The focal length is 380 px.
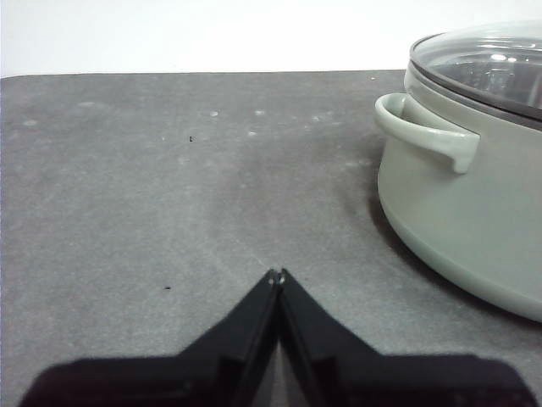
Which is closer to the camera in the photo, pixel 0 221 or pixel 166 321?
pixel 166 321

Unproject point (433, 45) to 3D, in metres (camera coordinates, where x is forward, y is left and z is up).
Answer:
(0.317, -0.128, 0.130)

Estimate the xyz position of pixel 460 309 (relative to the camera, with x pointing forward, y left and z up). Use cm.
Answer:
(26.8, -12.7, -7.3)

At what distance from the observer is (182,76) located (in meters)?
0.678

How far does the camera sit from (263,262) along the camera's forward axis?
0.986 ft

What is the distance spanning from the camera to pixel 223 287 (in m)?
0.278

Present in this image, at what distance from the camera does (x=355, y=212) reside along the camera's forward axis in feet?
1.174

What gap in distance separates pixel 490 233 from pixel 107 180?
0.343m

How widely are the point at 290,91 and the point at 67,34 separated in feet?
1.264

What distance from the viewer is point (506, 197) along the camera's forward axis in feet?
0.702

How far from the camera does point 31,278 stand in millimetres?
280

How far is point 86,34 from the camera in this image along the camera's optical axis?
25.57 inches

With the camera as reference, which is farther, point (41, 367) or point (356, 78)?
point (356, 78)

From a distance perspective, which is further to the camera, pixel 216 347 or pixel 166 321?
pixel 166 321

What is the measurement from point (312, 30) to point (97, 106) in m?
0.389

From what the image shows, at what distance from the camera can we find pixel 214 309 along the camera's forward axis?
10.33 inches

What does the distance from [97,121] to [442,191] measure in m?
0.444

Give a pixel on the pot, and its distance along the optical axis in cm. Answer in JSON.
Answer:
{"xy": [461, 220], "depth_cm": 24.0}
